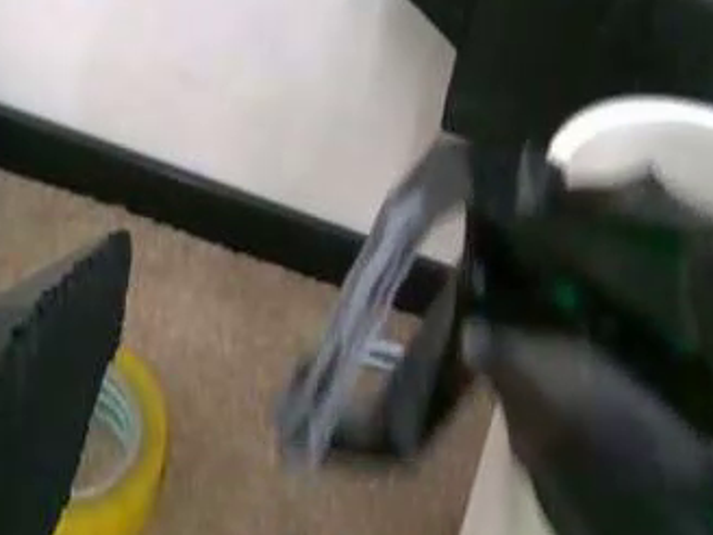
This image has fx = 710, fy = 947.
Operator: Could you check if the point at <298, 518> is closer to the camera than 9 inches?
Robot: No.
Operator: Give the depth of the point at <172, 505> relative to the camera.
Robot: ~17.8 inches.
Operator: Which one is more distant from the lens: the point at <207, 507> or the point at <416, 112>?
Robot: The point at <416, 112>.
Operator: What's the camera's distance to the point at <266, 401>?
Robot: ~20.4 inches.
Operator: What depth would a depth sensor at the camera report for the point at <279, 101>?
Robot: ~20.9 inches.
